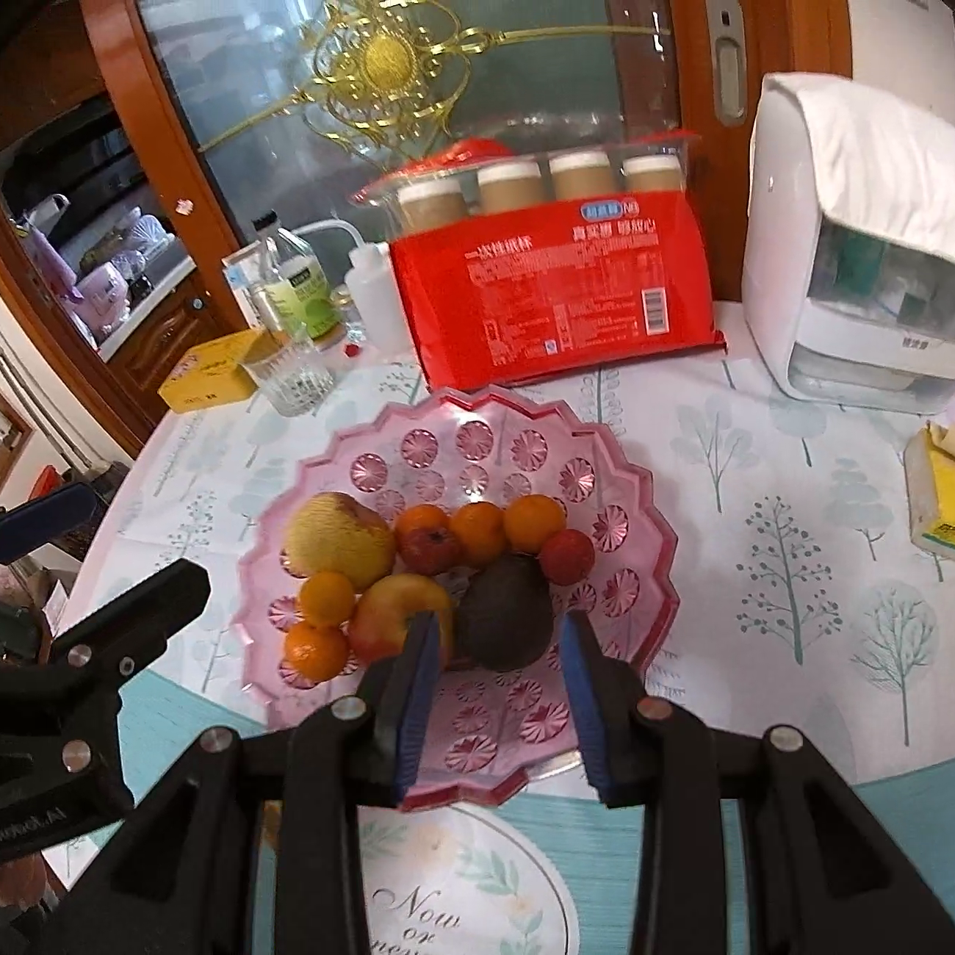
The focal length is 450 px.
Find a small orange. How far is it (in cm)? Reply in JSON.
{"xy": [328, 595], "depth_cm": 24.2}
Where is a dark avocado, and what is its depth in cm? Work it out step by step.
Location: (503, 615)
Edge pixels: (456, 613), (552, 613)
Size in the image = 552 − 456 = 96 px
Physical size ≈ 5.5 cm
Distance from the camera = focal length × physical size ÷ size in the image = 450 × 5.5 ÷ 96 = 25.8 cm
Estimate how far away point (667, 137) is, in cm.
28.4
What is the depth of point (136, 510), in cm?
44.8
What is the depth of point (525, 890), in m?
0.195
